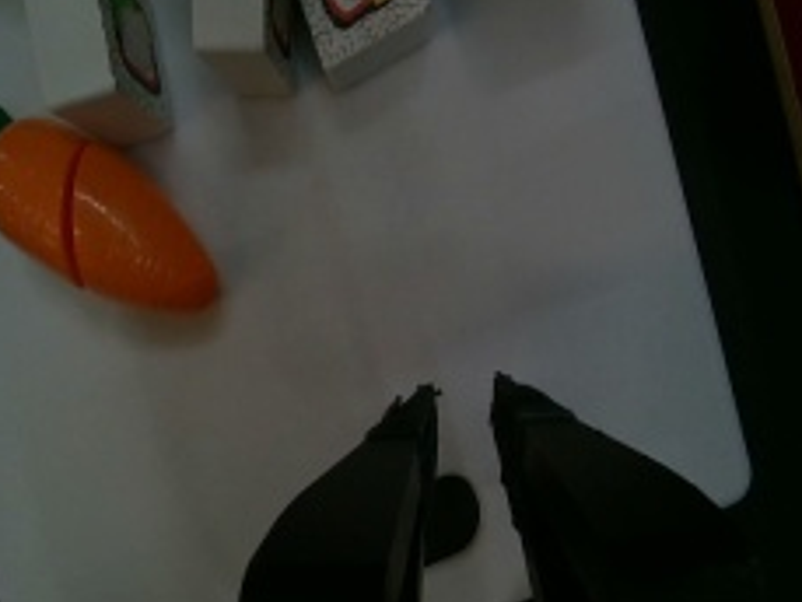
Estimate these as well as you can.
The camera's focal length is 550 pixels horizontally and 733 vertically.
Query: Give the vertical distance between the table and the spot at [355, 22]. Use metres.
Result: 0.022 m.
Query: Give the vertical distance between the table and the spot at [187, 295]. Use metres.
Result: 0.018 m.
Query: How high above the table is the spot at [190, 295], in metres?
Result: 0.017 m.
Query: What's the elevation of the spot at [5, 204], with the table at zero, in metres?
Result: 0.029 m.
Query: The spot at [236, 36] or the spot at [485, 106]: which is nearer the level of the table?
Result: The spot at [485, 106].
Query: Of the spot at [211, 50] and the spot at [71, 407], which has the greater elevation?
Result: The spot at [211, 50].
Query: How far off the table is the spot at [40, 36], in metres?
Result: 0.035 m.
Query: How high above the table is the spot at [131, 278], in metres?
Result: 0.026 m.
